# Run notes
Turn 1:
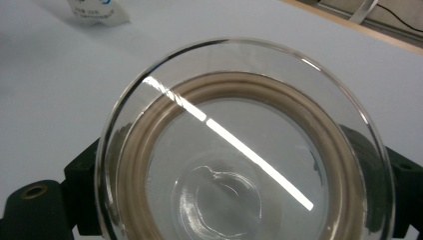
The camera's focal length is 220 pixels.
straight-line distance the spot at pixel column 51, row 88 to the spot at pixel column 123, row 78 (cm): 8
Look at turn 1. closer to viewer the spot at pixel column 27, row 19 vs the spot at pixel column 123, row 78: spot at pixel column 123, row 78
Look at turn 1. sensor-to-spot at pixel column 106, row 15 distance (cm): 29
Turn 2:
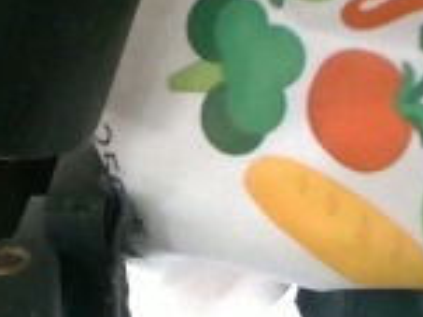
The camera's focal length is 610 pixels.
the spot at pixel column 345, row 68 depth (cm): 7
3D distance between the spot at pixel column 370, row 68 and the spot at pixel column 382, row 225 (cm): 2
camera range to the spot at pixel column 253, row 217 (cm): 8
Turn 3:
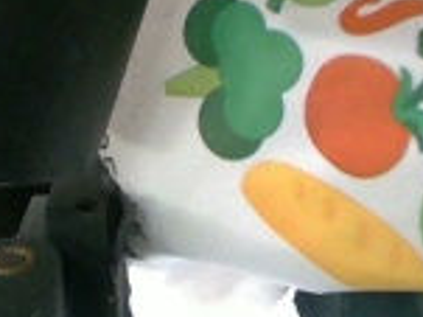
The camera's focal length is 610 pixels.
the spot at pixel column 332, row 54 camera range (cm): 7
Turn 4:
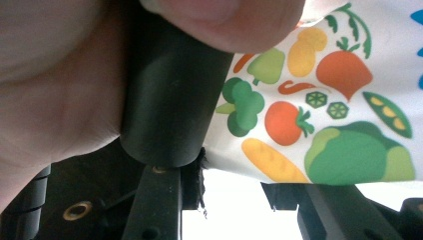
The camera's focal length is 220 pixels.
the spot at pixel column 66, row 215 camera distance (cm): 6
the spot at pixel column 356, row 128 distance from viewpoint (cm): 6
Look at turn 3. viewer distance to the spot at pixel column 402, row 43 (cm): 7
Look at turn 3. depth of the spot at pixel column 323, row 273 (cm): 8
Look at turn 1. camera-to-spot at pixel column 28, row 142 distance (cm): 22
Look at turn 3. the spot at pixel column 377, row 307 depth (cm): 8
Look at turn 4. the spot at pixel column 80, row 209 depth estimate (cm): 6
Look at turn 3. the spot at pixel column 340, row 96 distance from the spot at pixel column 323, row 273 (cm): 2
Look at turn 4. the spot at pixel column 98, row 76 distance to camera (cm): 6
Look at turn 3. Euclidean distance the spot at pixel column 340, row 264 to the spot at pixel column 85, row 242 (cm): 3
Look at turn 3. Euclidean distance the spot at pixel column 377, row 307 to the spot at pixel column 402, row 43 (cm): 3
